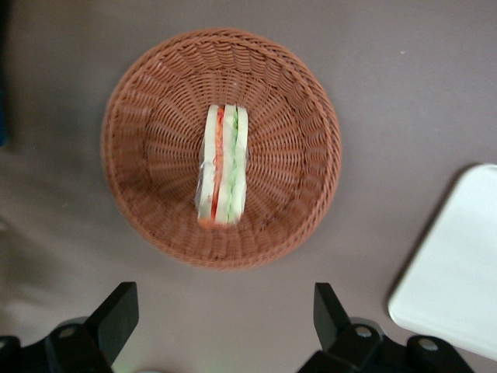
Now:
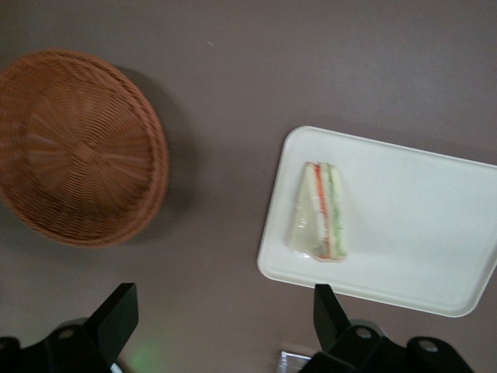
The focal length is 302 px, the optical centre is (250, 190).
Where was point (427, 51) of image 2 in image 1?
out of view
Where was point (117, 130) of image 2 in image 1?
[269, 135]
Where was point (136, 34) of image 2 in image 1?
[316, 27]
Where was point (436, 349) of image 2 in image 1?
on the gripper
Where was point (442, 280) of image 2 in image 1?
out of view
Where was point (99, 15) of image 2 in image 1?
out of view
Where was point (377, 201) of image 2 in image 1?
out of view
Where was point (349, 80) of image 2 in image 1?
out of view
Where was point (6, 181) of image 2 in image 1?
[124, 176]
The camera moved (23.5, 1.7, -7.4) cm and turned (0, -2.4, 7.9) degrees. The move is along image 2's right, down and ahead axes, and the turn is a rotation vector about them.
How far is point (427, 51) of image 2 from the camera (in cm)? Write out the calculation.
In image 1: out of view, so can't triangulate
Depth by eye ≈ 41.3 cm
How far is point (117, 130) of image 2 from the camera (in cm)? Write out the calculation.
In image 1: (269, 135)
Lens distortion: small
Corrected for the turn = (269, 135) rotated by (0, 2.4, -7.9) degrees = (274, 132)
Shift in x = 274 − 117 = 157 px
Pixels from centre = 274 − 250 = 24 px
Depth = (focal length × move right − pixels from centre × move ahead) ÷ shift = (302 × 23.5 − 24 × (-7.4)) ÷ 157 = (7097 − (-177.6)) ÷ 157 = 7274.6 ÷ 157 = 46.3 cm
